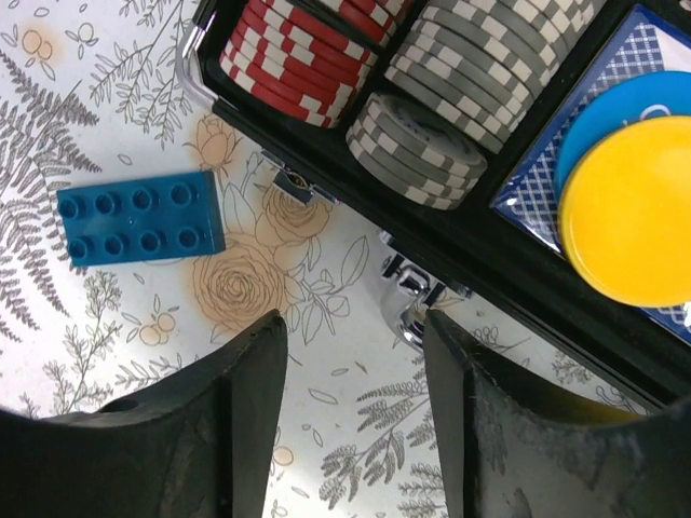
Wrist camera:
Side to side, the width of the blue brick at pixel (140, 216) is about 3 centimetres.
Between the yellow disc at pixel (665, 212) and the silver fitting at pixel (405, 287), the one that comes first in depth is the yellow disc.
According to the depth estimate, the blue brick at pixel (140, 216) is 18 centimetres from the camera.
